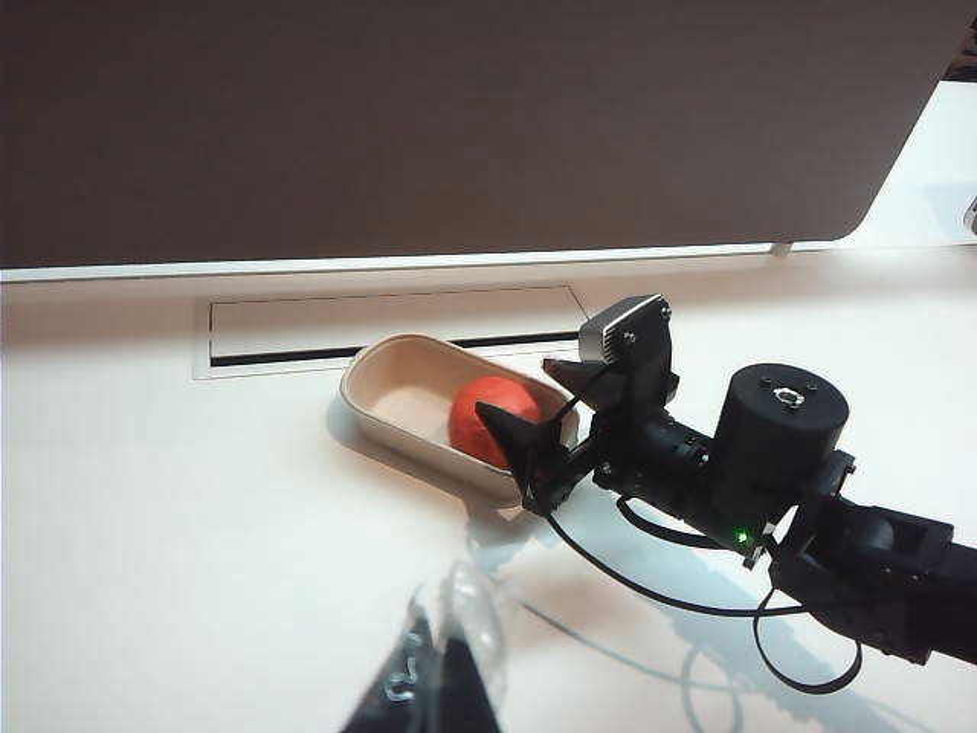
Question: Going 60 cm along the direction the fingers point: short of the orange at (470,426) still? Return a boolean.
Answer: false

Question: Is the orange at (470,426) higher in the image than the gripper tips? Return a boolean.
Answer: true

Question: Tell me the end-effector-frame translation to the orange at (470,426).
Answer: left by 1.8 cm, then down by 21.4 cm, then forward by 37.4 cm

